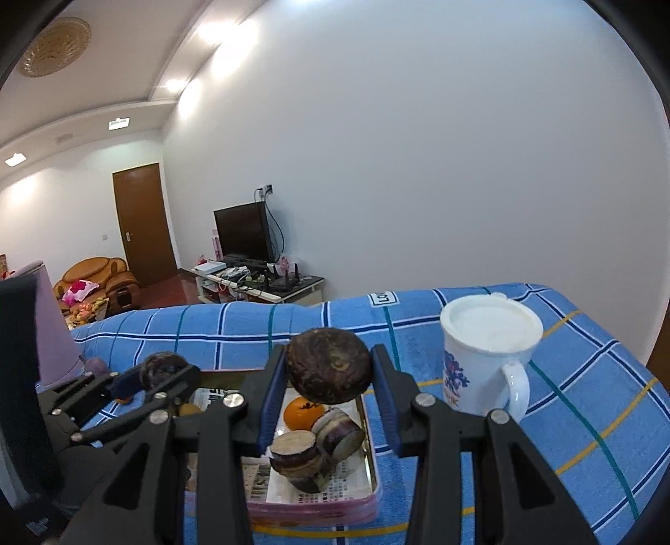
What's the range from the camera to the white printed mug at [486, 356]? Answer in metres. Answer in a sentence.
Seen from the camera, the white printed mug at [486, 356] lies at a depth of 0.160 metres.
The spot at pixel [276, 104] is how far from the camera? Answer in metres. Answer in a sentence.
From where the picture was taken, the spot at pixel [276, 104] is about 1.438 metres away.
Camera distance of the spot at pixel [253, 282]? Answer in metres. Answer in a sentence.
The distance from the camera to the spot at pixel [253, 282] is 1.683 metres.
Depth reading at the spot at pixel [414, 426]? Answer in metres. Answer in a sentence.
From the lens, the spot at pixel [414, 426] is about 0.067 metres away.
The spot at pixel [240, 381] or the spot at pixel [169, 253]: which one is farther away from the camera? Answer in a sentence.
In this photo, of the spot at pixel [240, 381] and the spot at pixel [169, 253], the more distant one is the spot at pixel [169, 253].
